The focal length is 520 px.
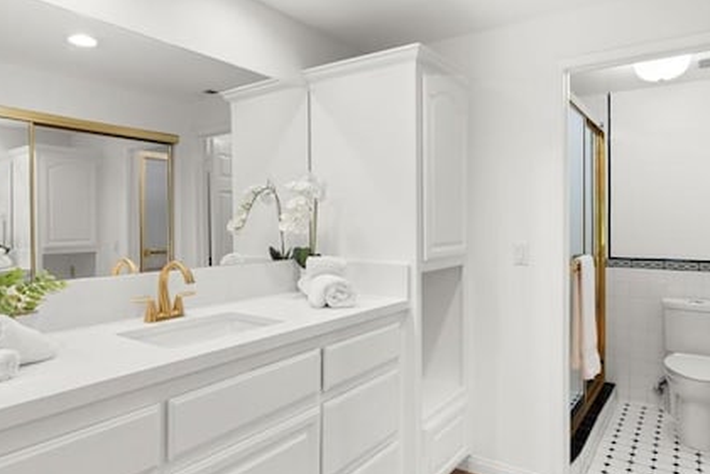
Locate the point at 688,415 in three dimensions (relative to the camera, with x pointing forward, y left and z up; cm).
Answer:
(290, -186, -99)

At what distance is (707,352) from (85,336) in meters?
3.51

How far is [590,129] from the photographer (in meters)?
3.44

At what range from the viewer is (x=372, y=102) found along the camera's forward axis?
2236 millimetres

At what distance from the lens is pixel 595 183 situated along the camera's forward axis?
12.2ft

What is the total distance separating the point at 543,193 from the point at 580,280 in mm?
789

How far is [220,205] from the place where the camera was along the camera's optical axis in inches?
85.8

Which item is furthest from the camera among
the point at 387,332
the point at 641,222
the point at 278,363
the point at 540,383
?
the point at 641,222

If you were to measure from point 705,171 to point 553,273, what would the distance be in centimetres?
187

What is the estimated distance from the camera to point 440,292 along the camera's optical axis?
2690 mm

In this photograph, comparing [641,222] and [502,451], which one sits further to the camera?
[641,222]

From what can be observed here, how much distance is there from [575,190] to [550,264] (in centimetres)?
72

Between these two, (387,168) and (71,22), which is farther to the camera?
(387,168)

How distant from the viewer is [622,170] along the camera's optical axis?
3.73 metres

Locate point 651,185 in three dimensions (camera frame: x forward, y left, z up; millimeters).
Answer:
(3626, -2086, 365)

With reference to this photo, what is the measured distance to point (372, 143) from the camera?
225 cm

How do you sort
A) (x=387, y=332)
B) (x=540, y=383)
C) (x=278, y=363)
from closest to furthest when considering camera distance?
(x=278, y=363) < (x=387, y=332) < (x=540, y=383)

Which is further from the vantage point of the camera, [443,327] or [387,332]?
[443,327]

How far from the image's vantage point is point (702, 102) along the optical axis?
344 centimetres

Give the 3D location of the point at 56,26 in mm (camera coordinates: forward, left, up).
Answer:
(1605, 924, 654)

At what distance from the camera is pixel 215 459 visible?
138cm

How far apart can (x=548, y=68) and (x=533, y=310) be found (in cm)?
114

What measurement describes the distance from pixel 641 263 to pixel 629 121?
1014 mm
